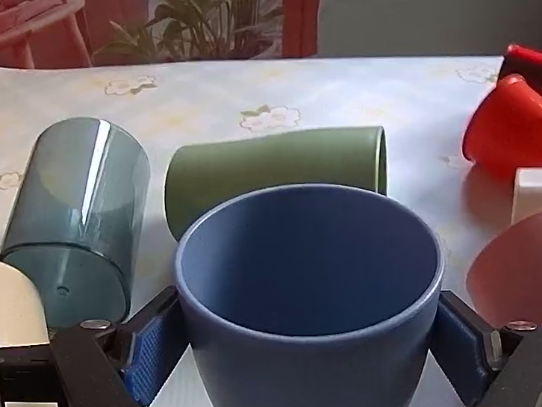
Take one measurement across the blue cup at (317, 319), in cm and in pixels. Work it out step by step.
Physical size ≈ 5.2 cm
Opposite edges: (184, 318), (433, 321)
Size in the image = √((433 - 184)² + (321 - 318)²) = 249 px
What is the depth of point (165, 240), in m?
0.300
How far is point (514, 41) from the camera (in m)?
1.514
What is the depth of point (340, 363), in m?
0.104
